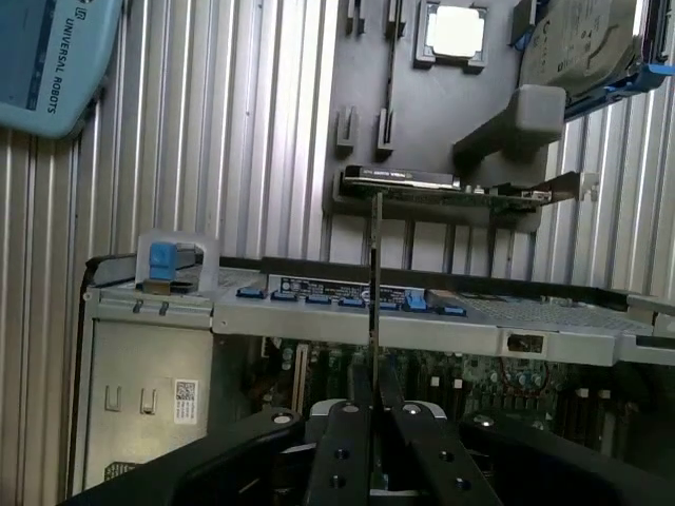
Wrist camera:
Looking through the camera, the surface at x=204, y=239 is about 25.8 centimetres away.
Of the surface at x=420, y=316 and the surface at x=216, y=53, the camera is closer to the surface at x=420, y=316.
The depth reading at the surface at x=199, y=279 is 27.4 centimetres.
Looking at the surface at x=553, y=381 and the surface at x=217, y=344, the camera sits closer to the surface at x=217, y=344.
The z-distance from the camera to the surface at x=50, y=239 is 38.5 centimetres.
